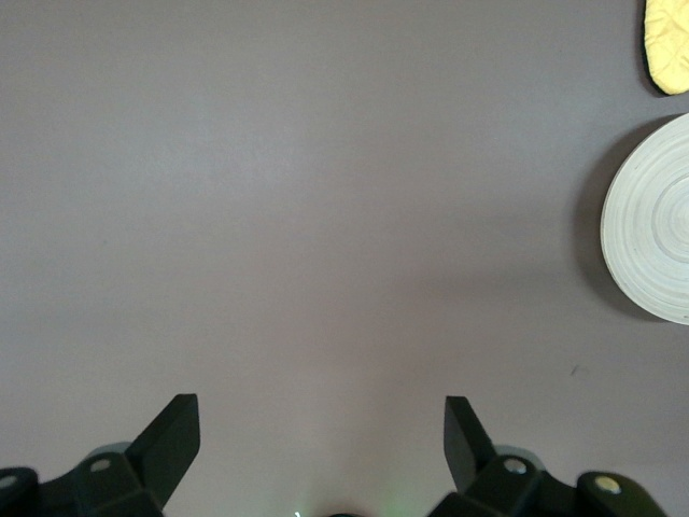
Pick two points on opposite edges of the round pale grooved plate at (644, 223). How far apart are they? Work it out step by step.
Physical size ≈ 23.3 cm
Edges: (644, 140), (644, 308)
Apparent size = 308 - 140 = 168 px
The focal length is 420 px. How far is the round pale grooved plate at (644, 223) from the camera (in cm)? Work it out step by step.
Distance from the camera = focal length × physical size / apparent size = 420 × 23.3 / 168 = 58.2 cm
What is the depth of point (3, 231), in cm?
64.0
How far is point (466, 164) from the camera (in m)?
0.597
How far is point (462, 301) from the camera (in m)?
0.636
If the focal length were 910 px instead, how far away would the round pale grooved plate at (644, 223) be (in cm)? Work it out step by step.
Distance from the camera = focal length × physical size / apparent size = 910 × 23.3 / 168 = 126.2 cm
